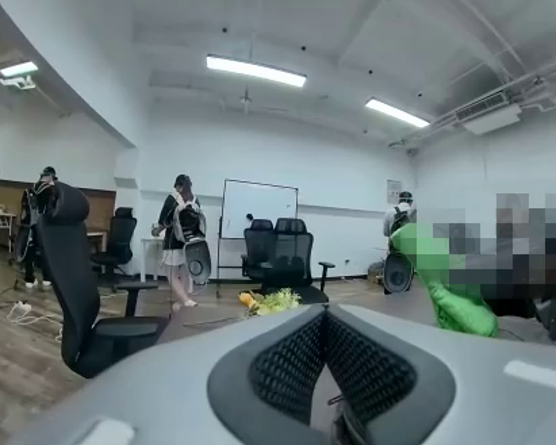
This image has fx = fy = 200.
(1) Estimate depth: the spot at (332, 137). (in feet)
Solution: 12.1ft.
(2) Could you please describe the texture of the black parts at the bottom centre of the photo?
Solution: A mesh-like grid of small holes
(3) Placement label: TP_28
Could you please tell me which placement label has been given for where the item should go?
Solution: The placement label given is TP_28.
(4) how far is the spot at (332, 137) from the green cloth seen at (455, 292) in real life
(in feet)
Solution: 13.3ft.
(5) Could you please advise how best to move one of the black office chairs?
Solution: Hold it firmly by the backrest and roll it slowly, keeping it clear of people and any cables on the floor.
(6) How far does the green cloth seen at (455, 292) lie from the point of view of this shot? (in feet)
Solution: 0.5ft.
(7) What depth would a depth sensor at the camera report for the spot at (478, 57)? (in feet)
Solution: 4.4ft.
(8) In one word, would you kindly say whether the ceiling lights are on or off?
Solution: On
